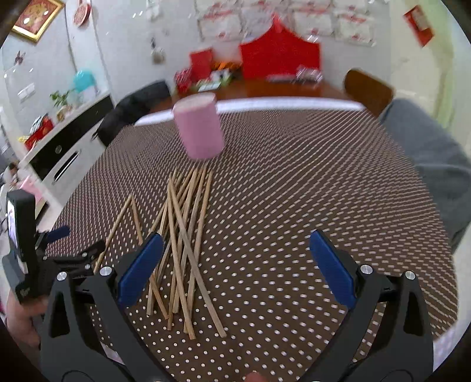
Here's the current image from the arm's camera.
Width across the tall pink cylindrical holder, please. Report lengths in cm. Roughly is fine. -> 8
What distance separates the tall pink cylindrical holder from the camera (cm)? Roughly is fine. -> 30
